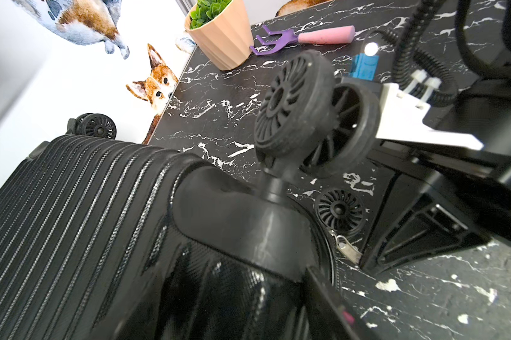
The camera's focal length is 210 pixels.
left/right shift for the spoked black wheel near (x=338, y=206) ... 13.4 centimeters to the right
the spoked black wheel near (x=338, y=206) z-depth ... 26.9 centimeters
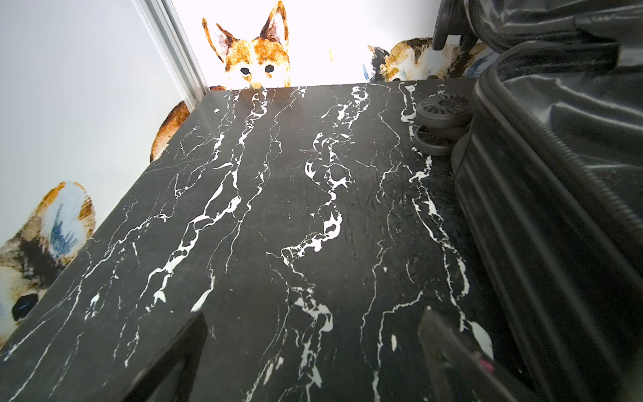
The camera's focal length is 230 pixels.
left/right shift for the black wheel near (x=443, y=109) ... 12.5 centimeters to the right
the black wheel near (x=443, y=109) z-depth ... 22.0 centimeters
